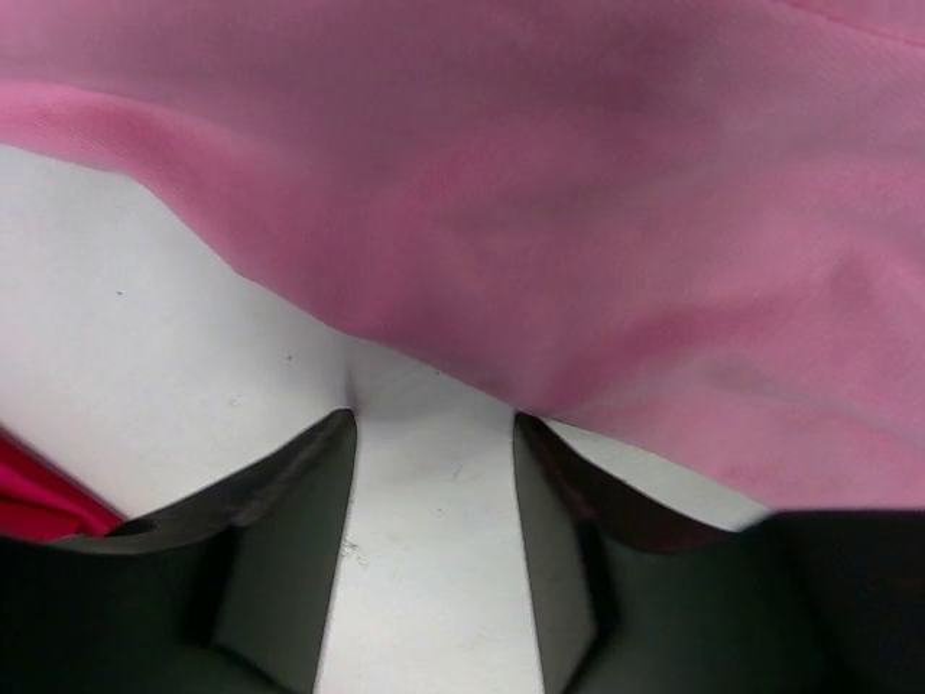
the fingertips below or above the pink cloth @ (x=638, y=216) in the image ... below
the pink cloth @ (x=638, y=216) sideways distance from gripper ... right 4.0 cm
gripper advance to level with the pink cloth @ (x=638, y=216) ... 0.6 cm
